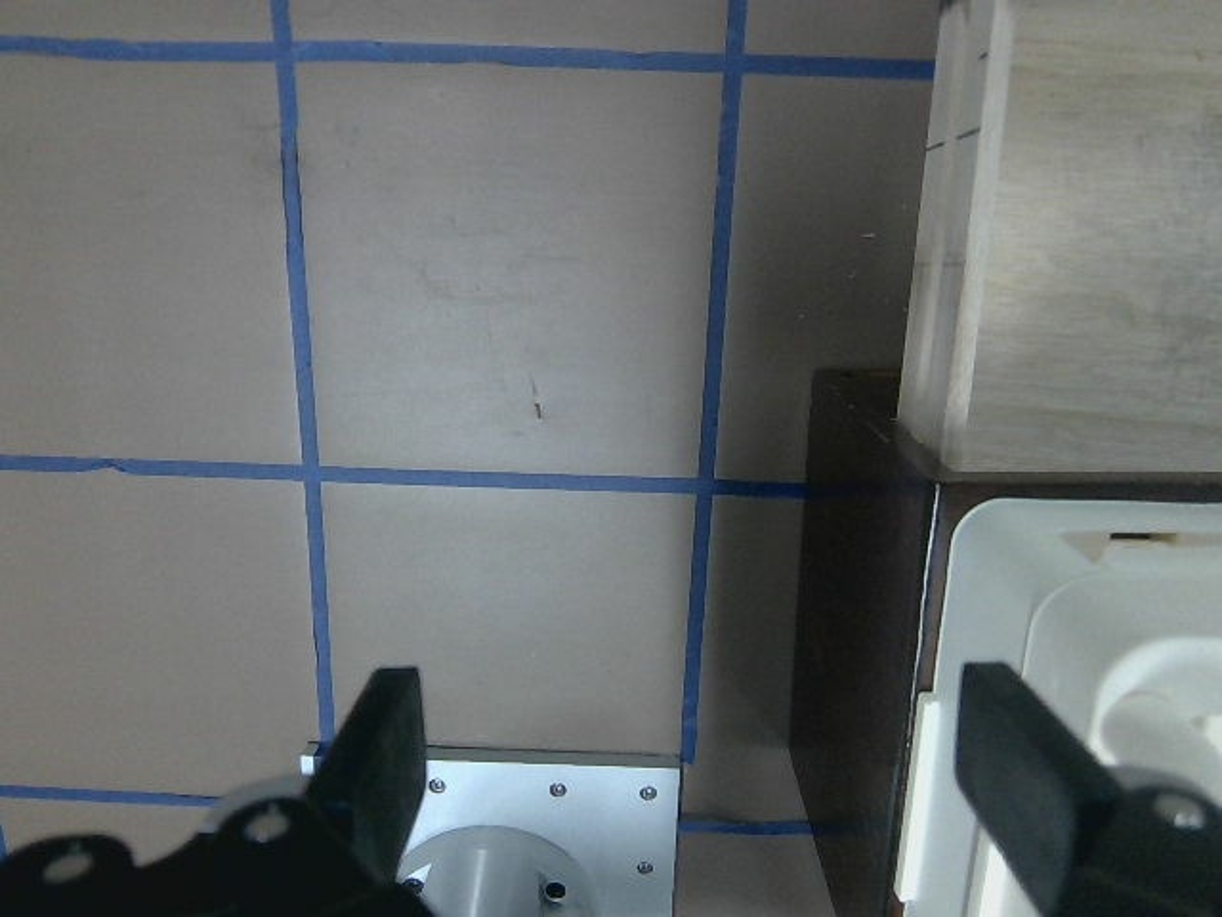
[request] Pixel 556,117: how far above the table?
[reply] 0.0 cm
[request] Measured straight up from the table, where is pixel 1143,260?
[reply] 12.2 cm
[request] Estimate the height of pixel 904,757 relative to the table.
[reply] 21.2 cm
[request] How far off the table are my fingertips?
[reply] 37.0 cm
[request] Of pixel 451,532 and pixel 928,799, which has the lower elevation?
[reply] Pixel 451,532
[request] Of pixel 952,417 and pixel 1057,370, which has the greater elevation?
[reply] Pixel 952,417
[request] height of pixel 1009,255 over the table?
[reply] 12.2 cm
